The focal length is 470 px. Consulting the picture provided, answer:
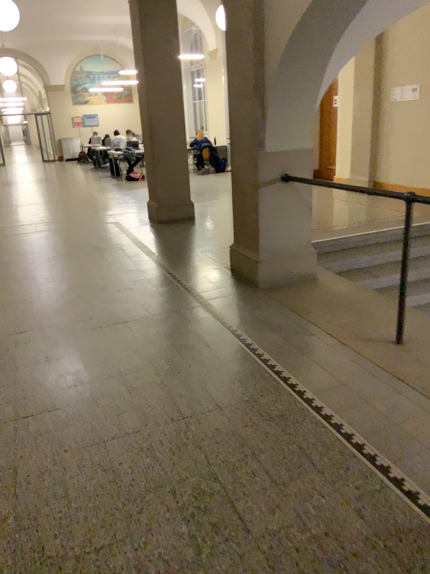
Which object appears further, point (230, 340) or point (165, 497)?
point (230, 340)

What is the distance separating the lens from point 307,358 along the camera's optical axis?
2922 mm

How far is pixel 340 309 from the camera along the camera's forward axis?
360 cm

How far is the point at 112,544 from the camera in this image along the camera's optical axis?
5.62 feet

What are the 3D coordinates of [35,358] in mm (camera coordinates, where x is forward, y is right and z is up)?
(3145, -1181, -517)

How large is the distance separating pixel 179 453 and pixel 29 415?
36.2 inches

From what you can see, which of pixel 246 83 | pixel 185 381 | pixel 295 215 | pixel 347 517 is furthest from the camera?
pixel 295 215

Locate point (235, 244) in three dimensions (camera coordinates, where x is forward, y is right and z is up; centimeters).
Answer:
(441, 20, 34)

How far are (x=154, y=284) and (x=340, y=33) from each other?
8.38 feet

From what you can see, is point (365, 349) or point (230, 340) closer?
point (365, 349)

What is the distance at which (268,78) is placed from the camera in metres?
3.66

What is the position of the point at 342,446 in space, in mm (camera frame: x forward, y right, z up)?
(2139, 580, -745)

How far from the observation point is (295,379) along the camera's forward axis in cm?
270

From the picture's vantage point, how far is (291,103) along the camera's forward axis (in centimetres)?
372

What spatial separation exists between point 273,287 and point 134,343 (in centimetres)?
142

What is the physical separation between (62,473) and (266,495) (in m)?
0.90

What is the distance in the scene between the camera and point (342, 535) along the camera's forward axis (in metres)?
1.67

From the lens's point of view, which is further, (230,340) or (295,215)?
(295,215)

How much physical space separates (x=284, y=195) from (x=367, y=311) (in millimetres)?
1219

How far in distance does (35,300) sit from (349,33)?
3326mm

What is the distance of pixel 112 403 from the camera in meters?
2.59

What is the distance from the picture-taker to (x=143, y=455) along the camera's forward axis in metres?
2.16

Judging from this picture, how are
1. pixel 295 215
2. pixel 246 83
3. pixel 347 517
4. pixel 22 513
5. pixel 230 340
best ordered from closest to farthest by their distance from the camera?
pixel 347 517 < pixel 22 513 < pixel 230 340 < pixel 246 83 < pixel 295 215
